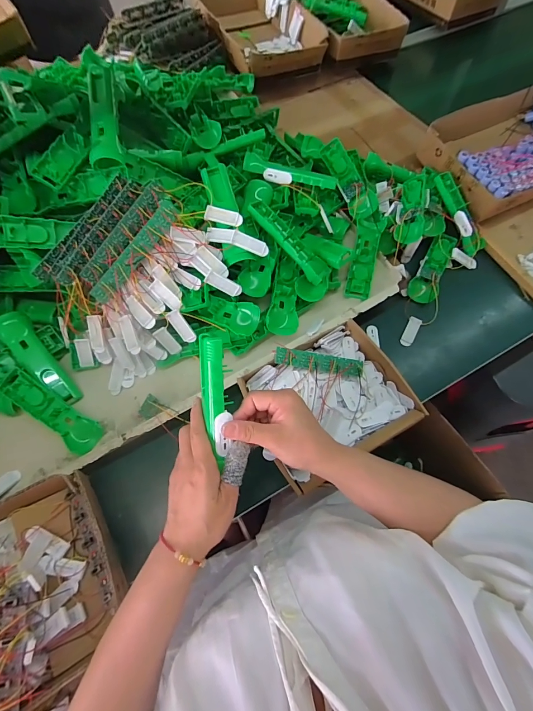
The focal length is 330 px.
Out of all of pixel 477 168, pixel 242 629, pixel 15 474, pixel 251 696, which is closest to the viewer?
pixel 251 696

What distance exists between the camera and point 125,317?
0.478m

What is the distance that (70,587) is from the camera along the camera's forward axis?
38.9 centimetres

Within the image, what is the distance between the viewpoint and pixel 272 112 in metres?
0.675

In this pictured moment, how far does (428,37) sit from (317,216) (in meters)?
0.679

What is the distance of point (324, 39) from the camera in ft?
2.367

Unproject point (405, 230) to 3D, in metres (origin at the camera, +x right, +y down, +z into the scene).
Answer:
(0.242, -0.218, 0.577)

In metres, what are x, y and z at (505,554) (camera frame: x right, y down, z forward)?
(0.177, 0.147, 0.246)

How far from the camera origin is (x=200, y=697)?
0.223 metres

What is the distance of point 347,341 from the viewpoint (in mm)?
530

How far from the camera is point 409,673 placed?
19.2 centimetres

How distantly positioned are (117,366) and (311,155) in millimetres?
515

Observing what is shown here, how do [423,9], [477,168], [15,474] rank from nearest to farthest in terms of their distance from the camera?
1. [15,474]
2. [477,168]
3. [423,9]

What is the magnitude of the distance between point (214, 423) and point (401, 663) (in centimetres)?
22.1

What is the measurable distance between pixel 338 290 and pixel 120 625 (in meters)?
0.512

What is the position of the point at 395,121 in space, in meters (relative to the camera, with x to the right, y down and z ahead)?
(0.278, -0.506, 0.719)

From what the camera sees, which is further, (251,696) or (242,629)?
(242,629)

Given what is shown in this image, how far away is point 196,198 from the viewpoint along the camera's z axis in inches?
20.53

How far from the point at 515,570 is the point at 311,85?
0.974 m

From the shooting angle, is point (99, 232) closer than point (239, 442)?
No

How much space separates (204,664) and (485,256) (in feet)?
2.315

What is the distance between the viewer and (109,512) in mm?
472

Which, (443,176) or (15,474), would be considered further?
(443,176)
